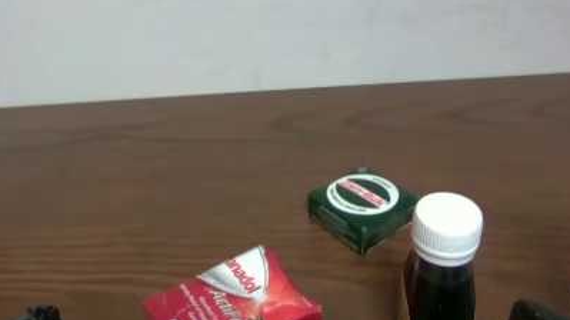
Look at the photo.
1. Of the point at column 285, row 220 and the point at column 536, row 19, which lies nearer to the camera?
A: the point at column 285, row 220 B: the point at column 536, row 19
A
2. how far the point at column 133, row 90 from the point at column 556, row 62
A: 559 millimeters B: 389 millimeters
A
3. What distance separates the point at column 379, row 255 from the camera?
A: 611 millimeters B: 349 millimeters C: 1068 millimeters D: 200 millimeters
B
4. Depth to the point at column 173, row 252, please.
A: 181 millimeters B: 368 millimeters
B
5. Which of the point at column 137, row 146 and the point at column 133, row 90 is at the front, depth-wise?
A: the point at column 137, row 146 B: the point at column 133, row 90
A
